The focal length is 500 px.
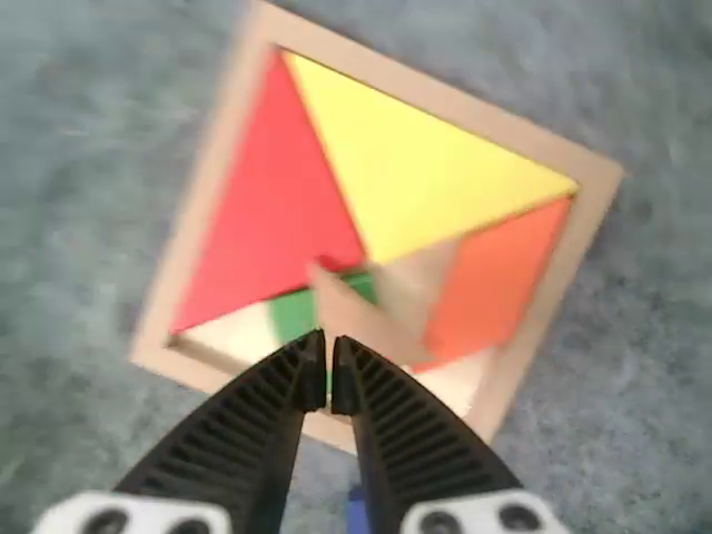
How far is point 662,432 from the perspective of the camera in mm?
174

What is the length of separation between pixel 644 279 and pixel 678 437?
58mm

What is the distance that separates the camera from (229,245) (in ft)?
0.522

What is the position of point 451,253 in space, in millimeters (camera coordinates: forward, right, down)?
(159, 27, -5)

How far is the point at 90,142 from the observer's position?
16.4 cm

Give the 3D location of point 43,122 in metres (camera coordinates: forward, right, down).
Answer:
(0.164, -0.105, -0.047)

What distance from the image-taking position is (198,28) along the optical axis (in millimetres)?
157

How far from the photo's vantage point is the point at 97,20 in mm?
158

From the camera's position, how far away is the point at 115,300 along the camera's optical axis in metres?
0.172

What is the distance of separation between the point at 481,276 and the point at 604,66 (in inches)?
2.98

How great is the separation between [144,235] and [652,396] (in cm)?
18.1

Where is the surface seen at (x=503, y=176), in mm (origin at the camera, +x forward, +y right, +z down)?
(155, 42, -28)

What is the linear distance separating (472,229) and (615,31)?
0.075 m

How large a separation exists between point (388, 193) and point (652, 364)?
0.107m

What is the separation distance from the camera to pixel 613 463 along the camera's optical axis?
0.577ft

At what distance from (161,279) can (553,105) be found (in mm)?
137

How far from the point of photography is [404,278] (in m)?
0.161

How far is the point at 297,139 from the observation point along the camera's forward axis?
0.153m
